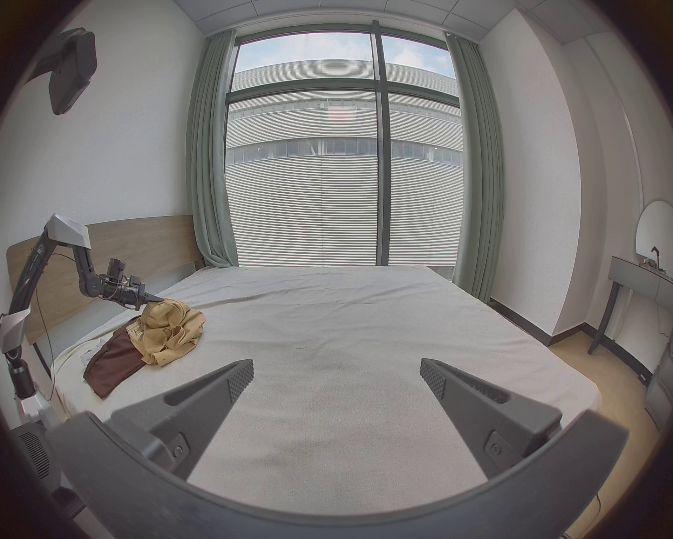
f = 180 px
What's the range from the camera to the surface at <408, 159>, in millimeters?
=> 1312 millimeters
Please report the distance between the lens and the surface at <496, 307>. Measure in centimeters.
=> 141.1 centimeters
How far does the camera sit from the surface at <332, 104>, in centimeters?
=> 126.1 centimeters
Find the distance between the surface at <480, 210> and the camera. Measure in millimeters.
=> 1256 millimeters
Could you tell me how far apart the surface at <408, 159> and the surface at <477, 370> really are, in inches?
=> 60.2 inches
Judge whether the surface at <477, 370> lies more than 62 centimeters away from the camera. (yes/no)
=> No
